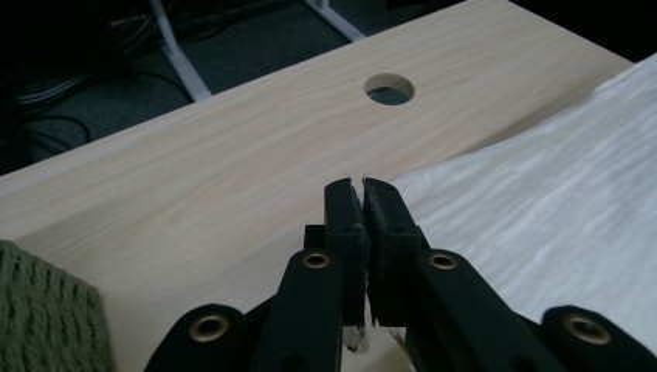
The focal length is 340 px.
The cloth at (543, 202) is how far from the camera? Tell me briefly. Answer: Looks like 0.250 meters.
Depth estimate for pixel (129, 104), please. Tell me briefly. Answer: I'd say 1.333 meters.
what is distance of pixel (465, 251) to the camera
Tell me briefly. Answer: Approximately 0.226 meters.
